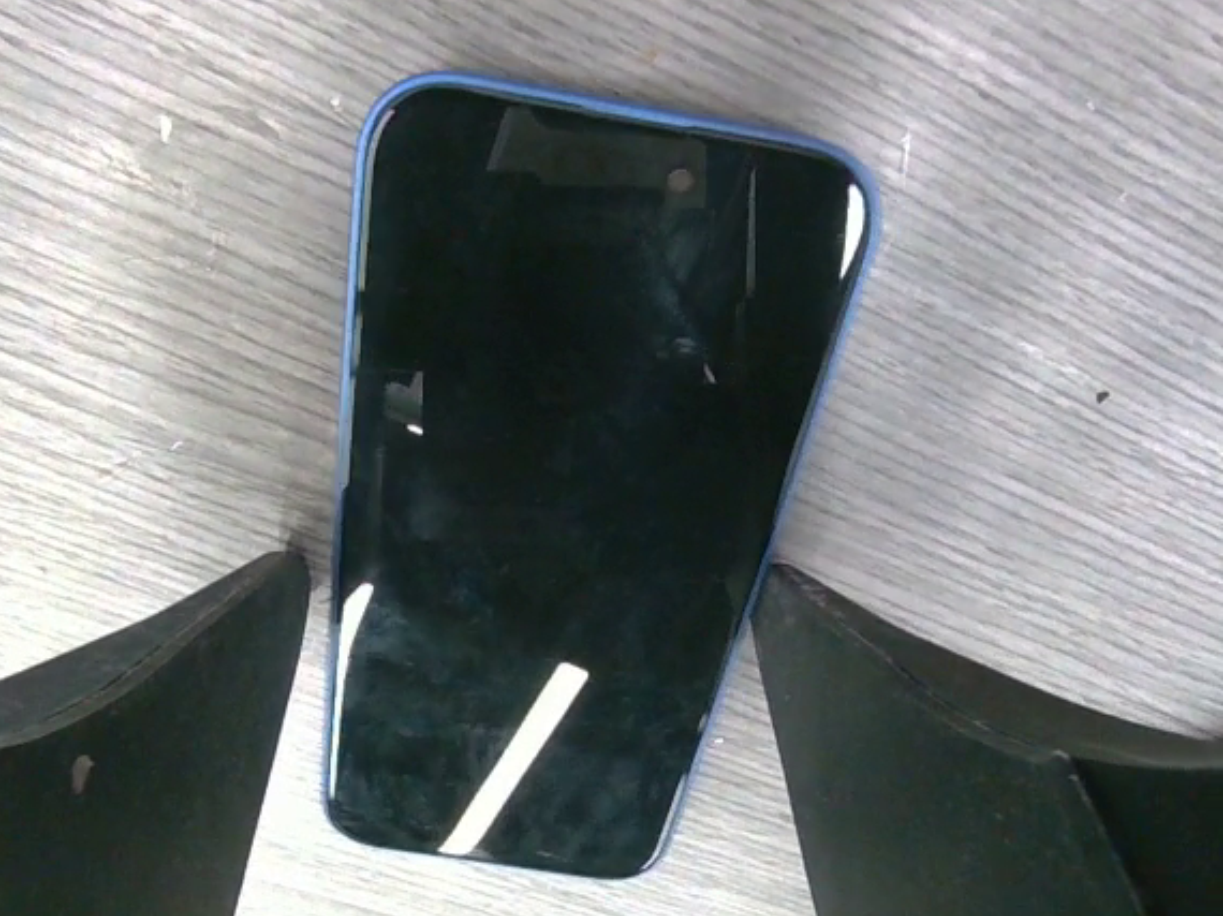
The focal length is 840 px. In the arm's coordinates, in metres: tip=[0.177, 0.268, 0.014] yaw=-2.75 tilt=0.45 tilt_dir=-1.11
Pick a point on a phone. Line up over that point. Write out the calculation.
Phone: pixel (606, 288)
Spot straight below the gripper: (523, 582)
Gap right in the image ~ 0.012 m
Gap up in the image ~ 0.053 m
Image right, in the arm's axes = (cos(yaw), sin(yaw)) = (cos(-2.75), sin(-2.75)) = (-0.924, -0.382)
Image up, in the arm's axes = (-sin(yaw), cos(yaw)) = (0.382, -0.924)
Move = gap right * image right + gap up * image up = 0.012 * (-0.924, -0.382) + 0.053 * (0.382, -0.924) = (0.009, -0.054) m
Target = tip + move = (0.177, 0.268) + (0.009, -0.054) = (0.186, 0.214) m
Distance to move = sqrt(0.009**2 + (-0.054)**2) = 0.055 m
Lined up to begin with (within 0.02 m)? 0.055 >= 0.02, so no
